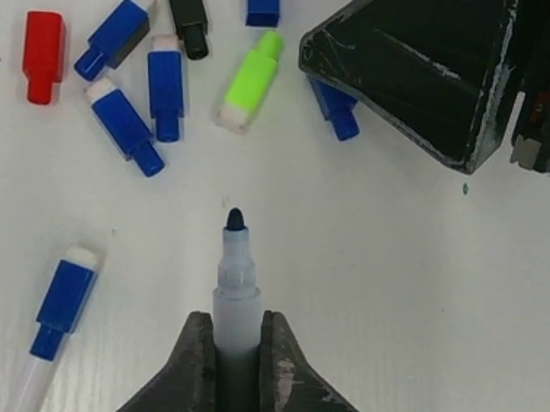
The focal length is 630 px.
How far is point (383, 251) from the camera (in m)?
0.245
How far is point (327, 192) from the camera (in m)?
0.246
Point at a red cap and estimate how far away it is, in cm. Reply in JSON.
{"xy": [47, 28], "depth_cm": 23.3}
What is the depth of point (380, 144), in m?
0.251
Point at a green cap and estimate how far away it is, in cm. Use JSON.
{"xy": [256, 76], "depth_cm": 23.8}
